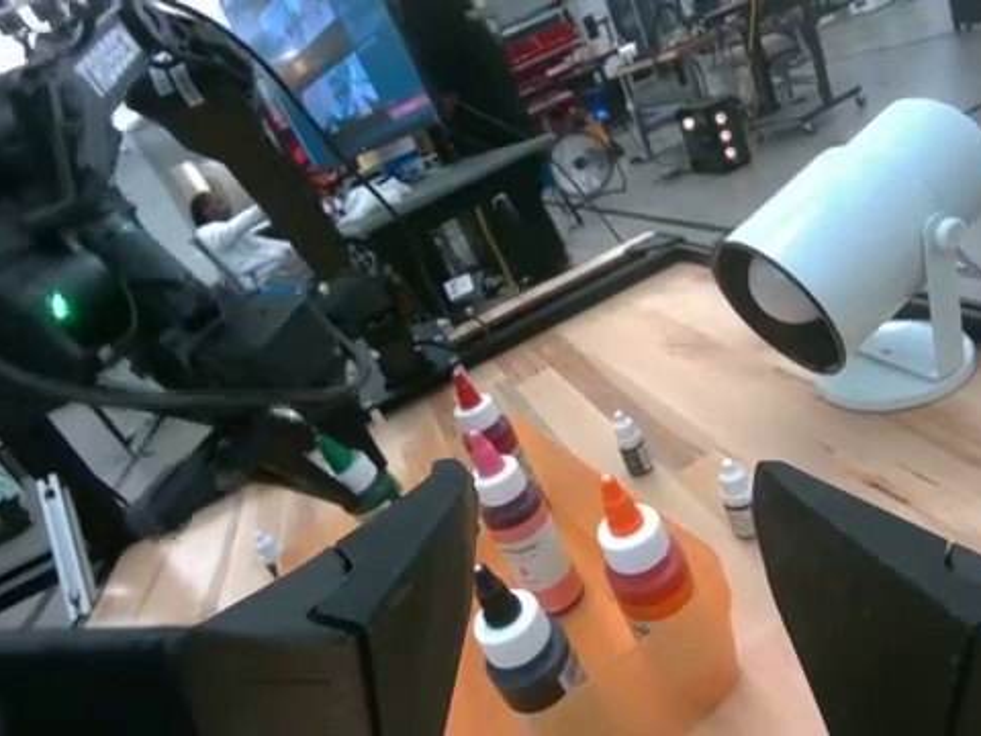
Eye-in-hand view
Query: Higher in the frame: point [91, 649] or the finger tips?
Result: the finger tips
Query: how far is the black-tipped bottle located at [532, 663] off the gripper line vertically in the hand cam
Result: 13.6 centimeters down
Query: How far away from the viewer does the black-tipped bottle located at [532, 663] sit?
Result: 25.2 centimeters
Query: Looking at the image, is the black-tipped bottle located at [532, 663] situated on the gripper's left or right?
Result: left
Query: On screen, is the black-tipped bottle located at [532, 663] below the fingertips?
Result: yes
